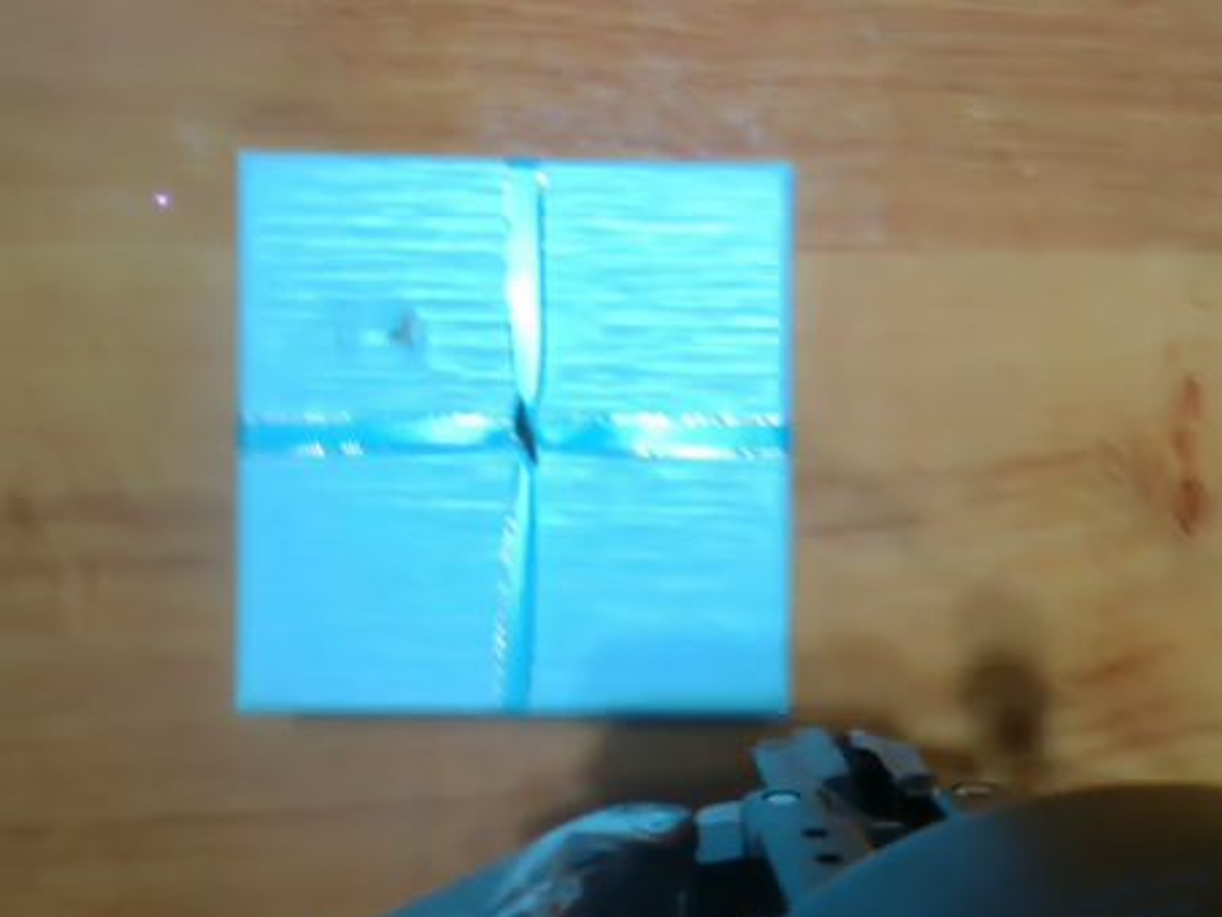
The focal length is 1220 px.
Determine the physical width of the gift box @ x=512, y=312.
Looks like 0.147m.

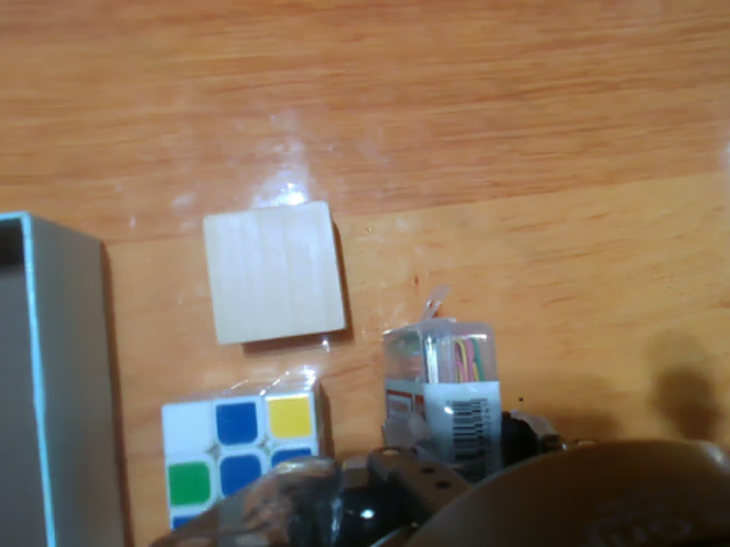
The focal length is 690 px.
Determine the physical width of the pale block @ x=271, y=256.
Looks like 0.048m.

